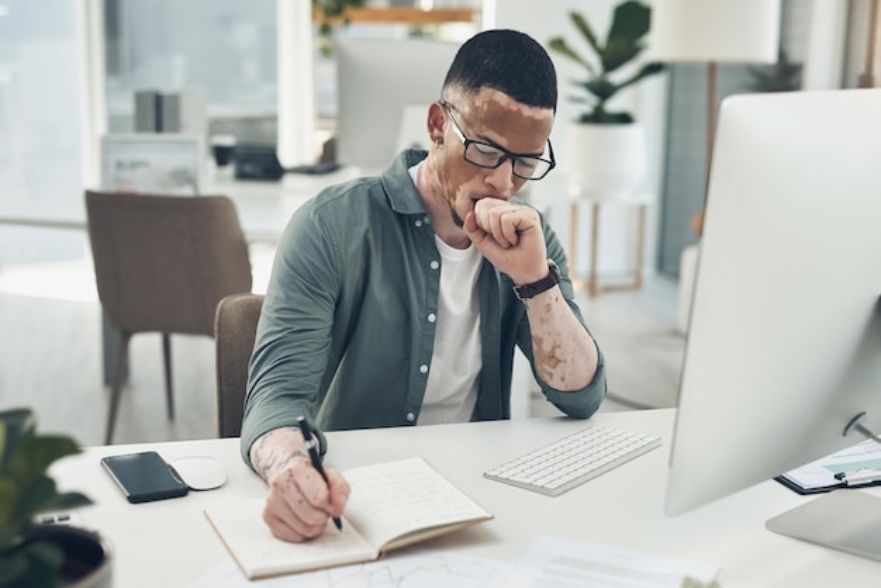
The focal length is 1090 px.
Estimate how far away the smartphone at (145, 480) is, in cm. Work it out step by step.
Edge pixels: (101, 459), (189, 490)
Physical size parallel to the image plane ≈ 11.5 cm
Size in pixels = sqrt((189 - 101)^2 + (490 - 459)^2) = 93 px
Depth = focal length * physical size / size in pixels = 1090 * 11.5 / 93 = 134.8 cm
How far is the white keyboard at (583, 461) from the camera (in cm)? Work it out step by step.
Edge pixels: (484, 476), (661, 439)
Physical size parallel to the image plane ≈ 24.4 cm
Size in pixels = sqrt((661 - 484)^2 + (476 - 439)^2) = 181 px
Depth = focal length * physical size / size in pixels = 1090 * 24.4 / 181 = 146.9 cm
